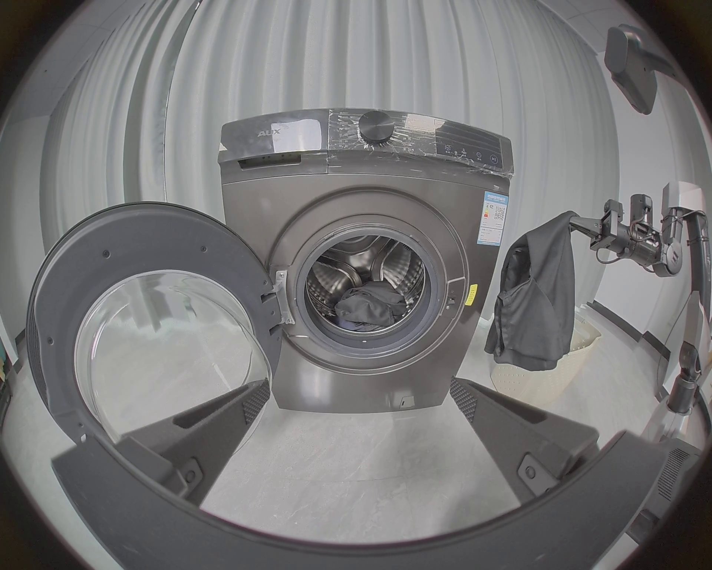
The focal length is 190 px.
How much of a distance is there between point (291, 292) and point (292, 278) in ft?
0.108

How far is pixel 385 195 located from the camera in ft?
1.078

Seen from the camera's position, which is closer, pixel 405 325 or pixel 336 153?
pixel 336 153

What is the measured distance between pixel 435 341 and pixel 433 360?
0.069 meters

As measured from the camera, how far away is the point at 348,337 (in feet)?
1.703

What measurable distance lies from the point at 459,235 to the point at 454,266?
0.069 meters

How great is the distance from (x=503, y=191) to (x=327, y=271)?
57.2 centimetres

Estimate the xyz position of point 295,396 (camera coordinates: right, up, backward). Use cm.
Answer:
(-19.0, -36.0, -54.8)

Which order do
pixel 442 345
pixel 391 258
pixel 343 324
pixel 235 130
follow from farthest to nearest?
pixel 391 258 > pixel 343 324 > pixel 442 345 > pixel 235 130

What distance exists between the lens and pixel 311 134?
0.270 m

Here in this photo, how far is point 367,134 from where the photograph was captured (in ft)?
0.858

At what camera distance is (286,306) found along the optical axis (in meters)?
0.418

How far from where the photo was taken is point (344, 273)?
2.250ft

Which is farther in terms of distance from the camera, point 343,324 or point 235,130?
point 343,324

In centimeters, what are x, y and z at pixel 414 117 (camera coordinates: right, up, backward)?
(10.4, 29.3, -26.7)

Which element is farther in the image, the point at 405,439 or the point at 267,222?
the point at 405,439

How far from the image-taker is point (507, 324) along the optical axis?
0.319 metres

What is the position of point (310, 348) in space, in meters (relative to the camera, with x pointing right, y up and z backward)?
(-0.115, -0.165, -0.472)

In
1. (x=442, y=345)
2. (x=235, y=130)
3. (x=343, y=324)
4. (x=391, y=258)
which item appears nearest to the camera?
(x=235, y=130)

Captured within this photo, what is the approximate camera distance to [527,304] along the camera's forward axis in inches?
11.18

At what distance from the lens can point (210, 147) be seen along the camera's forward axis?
2.137 ft

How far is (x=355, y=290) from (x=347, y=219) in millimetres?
296

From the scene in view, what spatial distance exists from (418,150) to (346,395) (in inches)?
25.35
